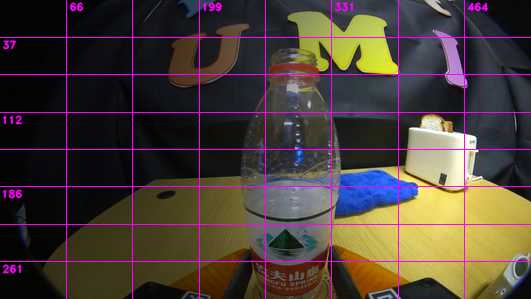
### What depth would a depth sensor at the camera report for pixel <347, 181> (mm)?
Looking through the camera, pixel <347, 181> is about 338 millimetres away.

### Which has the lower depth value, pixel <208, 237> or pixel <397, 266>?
In this photo, of pixel <208, 237> and pixel <397, 266>, the one closer to the camera is pixel <397, 266>.

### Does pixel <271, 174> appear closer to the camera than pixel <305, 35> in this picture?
yes

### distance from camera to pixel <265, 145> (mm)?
In this image, the depth of pixel <265, 145> is roughly 96 millimetres.

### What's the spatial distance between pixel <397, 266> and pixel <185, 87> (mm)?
Straight-line distance, pixel <397, 266> to pixel <185, 87>: 625 millimetres.

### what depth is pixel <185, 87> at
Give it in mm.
The depth of pixel <185, 87> is 492 millimetres.

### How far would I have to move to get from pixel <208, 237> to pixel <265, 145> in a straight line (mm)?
The vector from pixel <208, 237> to pixel <265, 145> has a length of 198 millimetres.

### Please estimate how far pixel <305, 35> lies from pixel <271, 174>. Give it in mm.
A string stretched from pixel <305, 35> to pixel <271, 174> would measure 516 millimetres.

